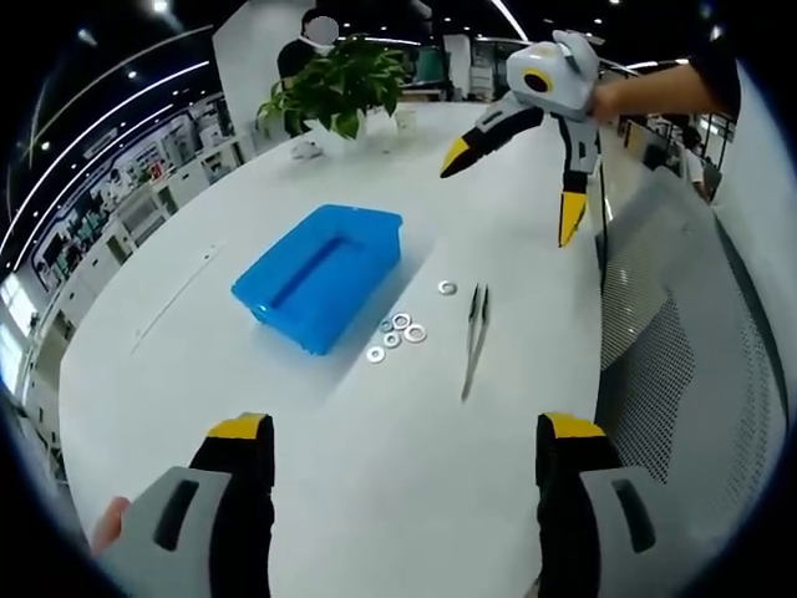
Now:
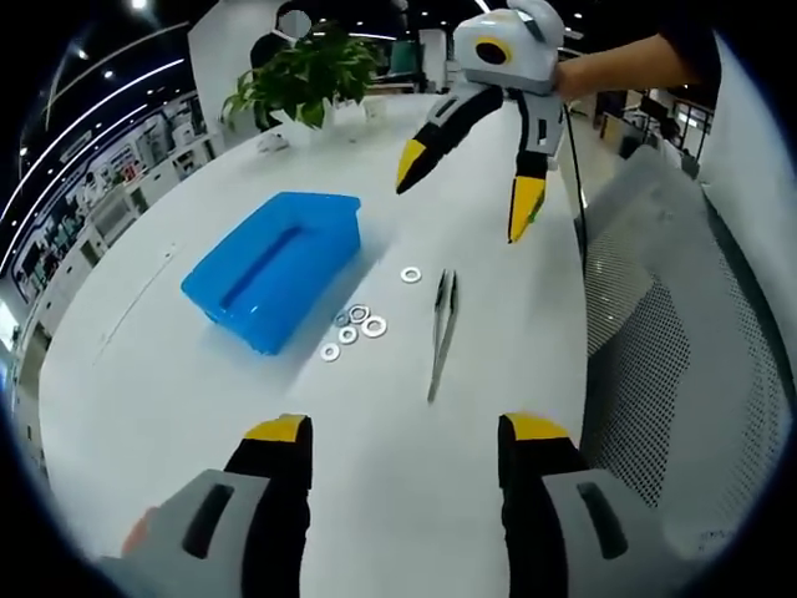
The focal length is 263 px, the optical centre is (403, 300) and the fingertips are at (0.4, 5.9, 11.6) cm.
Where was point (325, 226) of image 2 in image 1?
[369, 239]
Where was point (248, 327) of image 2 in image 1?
[298, 328]
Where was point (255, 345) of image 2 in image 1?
[306, 346]
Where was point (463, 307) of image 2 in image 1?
[494, 318]
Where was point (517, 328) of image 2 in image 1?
[542, 338]
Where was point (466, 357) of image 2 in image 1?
[497, 363]
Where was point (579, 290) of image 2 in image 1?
[597, 306]
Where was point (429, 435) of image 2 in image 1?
[461, 430]
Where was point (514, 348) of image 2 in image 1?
[539, 356]
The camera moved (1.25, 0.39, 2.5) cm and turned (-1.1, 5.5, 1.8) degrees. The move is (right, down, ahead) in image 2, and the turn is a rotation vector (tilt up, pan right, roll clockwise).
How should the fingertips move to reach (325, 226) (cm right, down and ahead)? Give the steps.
Match in image 1: (369, 239)
Lens distortion: too large to triangulate
Depth ≈ 28.3 cm
Right of the camera ≈ -8.9 cm
Down from the camera ≈ -8.5 cm
Offset = (right, down, depth) - fingertips = (-8.9, -8.5, 28.3) - (0.4, 5.9, 11.6) = (-9.3, -14.4, 16.7) cm
Between the fingers? no
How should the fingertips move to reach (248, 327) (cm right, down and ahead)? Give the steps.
Match in image 1: (298, 328)
Lens distortion: too large to triangulate
Depth ≈ 15.8 cm
Right of the camera ≈ -10.7 cm
Down from the camera ≈ 1.8 cm
Offset = (right, down, depth) - fingertips = (-10.7, 1.8, 15.8) - (0.4, 5.9, 11.6) = (-11.1, -4.1, 4.2) cm
Between the fingers? no
